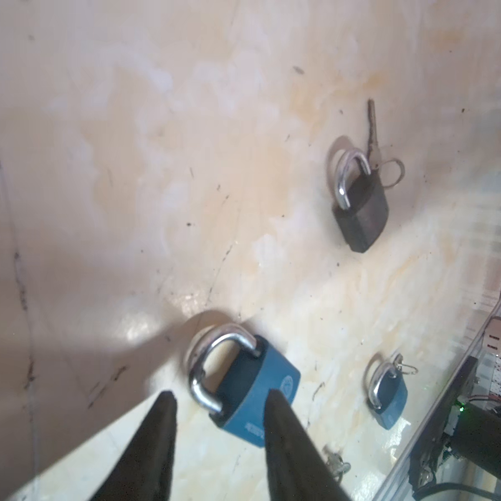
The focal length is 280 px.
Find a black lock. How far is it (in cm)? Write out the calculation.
Location: (360, 209)
Endpoints: (346, 150), (369, 246)
Apparent span = sqrt((369 - 346)**2 + (246 - 150)**2) = 99 px
Actual span ~ 4.9 cm
Depth = focal length * actual span / apparent span = 280 * 4.9 / 99 = 13.9 cm
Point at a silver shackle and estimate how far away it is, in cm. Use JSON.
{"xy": [226, 332], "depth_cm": 11.2}
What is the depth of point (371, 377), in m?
0.22
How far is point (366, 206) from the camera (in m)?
0.14
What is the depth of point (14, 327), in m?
0.07
